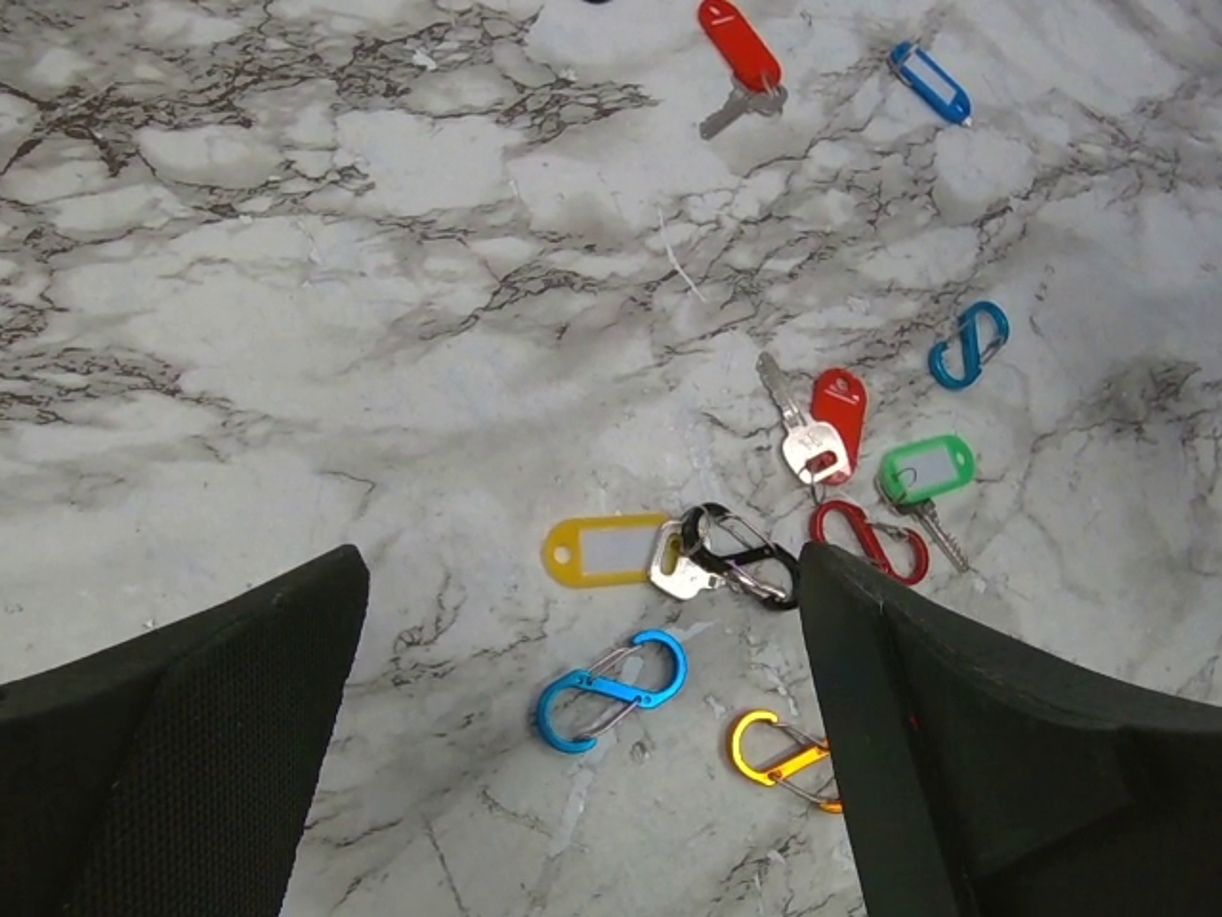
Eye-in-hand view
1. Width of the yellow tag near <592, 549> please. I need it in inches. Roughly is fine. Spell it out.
one inch
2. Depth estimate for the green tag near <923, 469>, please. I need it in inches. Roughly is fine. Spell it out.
twelve inches
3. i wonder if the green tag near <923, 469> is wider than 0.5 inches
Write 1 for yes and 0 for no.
1
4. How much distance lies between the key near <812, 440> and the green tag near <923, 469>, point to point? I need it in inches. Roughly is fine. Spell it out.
two inches
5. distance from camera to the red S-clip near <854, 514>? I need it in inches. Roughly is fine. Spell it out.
eleven inches
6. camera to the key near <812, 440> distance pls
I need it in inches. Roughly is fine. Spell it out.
eleven inches
